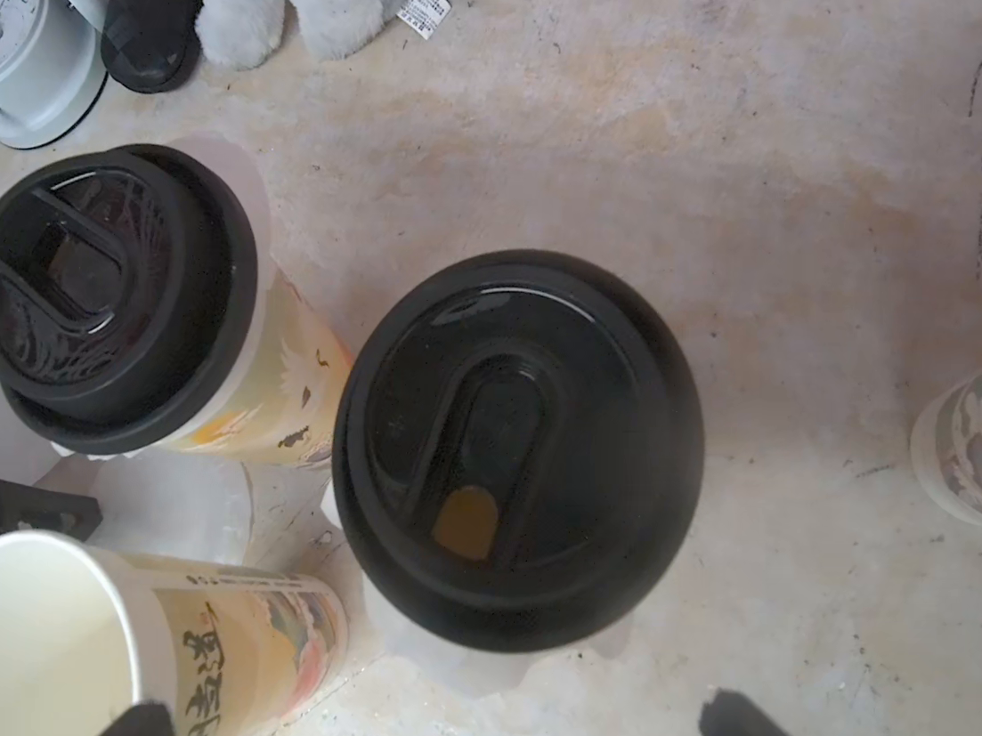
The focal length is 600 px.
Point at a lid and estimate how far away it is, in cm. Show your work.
Pixel: (522, 414)
Opposite edges: (337, 430), (699, 472)
Apparent span = √((699 − 337)² + (472 − 430)²) = 364 px
Physical span ≈ 8.0 cm
Depth = focal length × physical span / apparent span = 600 × 8.0 / 364 = 13.2 cm
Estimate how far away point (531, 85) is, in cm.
36.5
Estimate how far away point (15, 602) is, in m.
0.198
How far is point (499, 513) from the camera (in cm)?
12.9
